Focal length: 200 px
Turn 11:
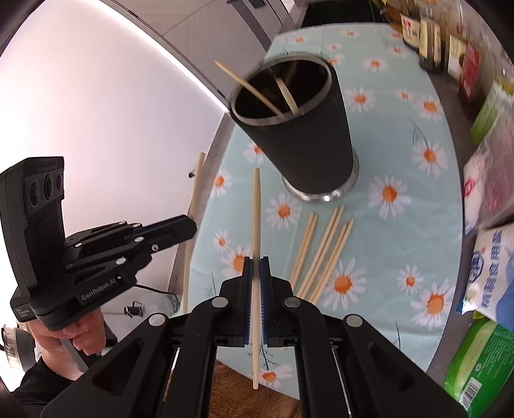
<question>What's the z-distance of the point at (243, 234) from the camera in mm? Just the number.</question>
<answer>316</answer>
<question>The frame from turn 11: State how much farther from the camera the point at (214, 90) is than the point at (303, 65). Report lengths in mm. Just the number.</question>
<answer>1356</answer>
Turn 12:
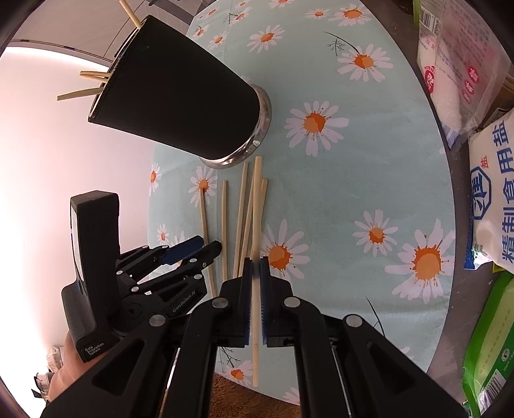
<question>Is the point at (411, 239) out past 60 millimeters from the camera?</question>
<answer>Yes</answer>
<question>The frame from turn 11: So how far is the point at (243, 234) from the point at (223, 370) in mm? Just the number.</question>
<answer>238</answer>
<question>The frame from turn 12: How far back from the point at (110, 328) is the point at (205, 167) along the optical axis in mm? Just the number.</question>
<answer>163</answer>
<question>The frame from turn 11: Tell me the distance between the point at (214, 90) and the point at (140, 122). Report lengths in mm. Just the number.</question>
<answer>732</answer>
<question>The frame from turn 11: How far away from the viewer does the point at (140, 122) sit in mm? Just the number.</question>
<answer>1137</answer>
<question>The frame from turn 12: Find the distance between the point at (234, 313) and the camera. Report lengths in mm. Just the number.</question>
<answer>75</answer>
